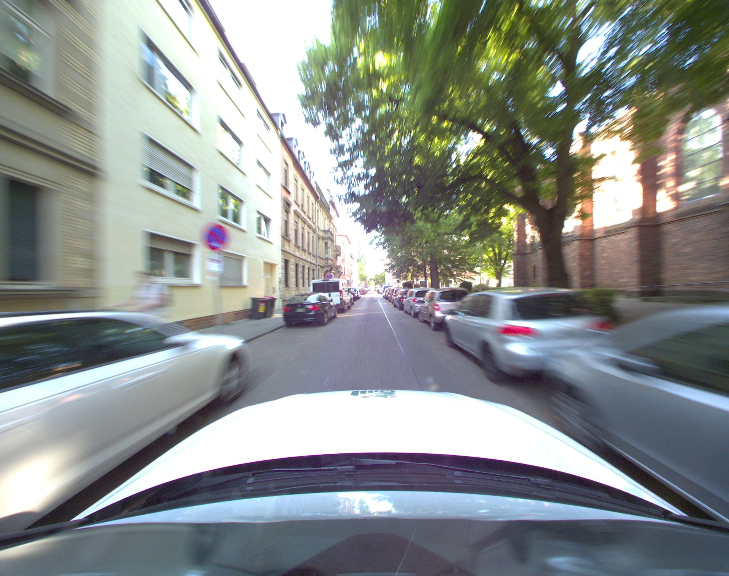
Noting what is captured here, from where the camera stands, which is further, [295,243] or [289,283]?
[295,243]

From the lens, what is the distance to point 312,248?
29.1 m

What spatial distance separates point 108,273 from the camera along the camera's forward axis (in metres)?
6.44

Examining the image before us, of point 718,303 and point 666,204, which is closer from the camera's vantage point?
point 718,303

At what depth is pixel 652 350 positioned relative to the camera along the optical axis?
1990 millimetres

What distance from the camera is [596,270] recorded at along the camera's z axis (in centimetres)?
2210

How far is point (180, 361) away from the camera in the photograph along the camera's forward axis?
277 cm

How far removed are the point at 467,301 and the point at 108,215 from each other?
8551 mm

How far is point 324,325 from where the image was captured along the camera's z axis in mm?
11352

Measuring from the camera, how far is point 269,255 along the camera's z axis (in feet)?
54.3

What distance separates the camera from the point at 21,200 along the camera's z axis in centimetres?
500

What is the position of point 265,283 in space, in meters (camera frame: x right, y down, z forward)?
(-6.45, -0.17, 16.89)

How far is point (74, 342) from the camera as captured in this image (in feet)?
6.62

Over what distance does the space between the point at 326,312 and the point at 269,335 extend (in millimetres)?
2982

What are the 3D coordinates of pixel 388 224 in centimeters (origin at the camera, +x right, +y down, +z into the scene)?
(98, -318, 1433)

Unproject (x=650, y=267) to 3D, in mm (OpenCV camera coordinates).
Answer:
(17790, -1192, 17284)

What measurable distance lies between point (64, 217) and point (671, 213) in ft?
88.6

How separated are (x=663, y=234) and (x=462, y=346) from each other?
1963 cm

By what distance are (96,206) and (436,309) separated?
374 inches

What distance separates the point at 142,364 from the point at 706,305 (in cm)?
412

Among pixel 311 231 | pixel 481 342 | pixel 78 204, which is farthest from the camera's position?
pixel 311 231

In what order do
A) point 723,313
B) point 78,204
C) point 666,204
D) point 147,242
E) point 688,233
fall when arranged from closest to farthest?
point 723,313
point 78,204
point 147,242
point 688,233
point 666,204

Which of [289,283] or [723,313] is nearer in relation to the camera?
[723,313]
